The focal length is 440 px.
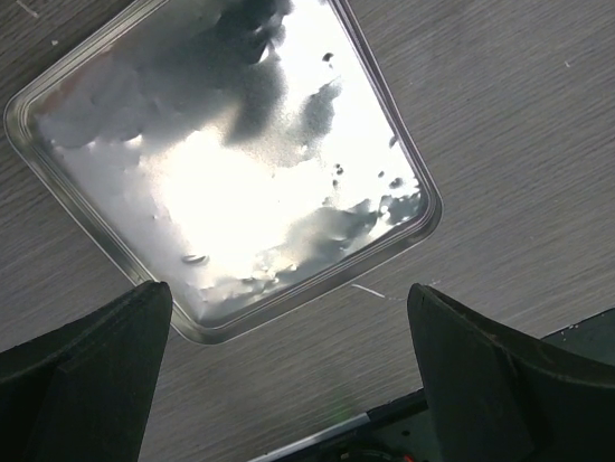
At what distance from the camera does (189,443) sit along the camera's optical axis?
345 mm

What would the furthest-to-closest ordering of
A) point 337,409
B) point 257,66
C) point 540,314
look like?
1. point 337,409
2. point 540,314
3. point 257,66

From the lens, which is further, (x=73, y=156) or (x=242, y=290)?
(x=242, y=290)

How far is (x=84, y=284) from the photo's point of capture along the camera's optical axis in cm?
27.8

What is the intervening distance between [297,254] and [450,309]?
166 millimetres

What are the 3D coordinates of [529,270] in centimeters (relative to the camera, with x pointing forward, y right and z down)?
(28.8, 14.5, 2.6)

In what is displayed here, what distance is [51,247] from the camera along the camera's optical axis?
26.6 cm

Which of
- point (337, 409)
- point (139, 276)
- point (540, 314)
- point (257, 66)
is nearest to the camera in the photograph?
point (257, 66)

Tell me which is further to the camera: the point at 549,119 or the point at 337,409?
the point at 337,409

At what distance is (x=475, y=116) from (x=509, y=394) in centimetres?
19.6

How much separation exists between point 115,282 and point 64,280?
3.3cm

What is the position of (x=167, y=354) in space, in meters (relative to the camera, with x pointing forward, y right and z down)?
(0.305, -0.099, 0.087)

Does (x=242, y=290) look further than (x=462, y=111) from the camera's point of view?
Yes

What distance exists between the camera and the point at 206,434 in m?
0.341

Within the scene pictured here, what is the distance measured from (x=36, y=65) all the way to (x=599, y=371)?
0.862 feet

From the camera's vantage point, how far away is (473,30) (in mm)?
225

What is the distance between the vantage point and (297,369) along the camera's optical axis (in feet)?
1.038

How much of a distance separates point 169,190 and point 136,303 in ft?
0.479

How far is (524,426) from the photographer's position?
76 millimetres

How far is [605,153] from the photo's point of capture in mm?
256

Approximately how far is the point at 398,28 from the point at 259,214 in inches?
4.91

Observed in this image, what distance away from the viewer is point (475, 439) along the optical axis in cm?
9.6

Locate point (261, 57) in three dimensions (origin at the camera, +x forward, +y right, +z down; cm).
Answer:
(22.5, -2.4, -8.9)
